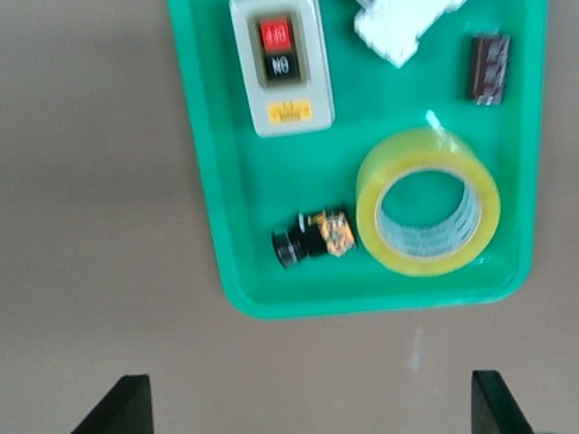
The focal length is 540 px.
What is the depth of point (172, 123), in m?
0.435
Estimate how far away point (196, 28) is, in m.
0.383
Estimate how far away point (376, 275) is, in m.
0.488
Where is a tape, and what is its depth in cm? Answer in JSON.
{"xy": [442, 248], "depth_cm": 44.3}
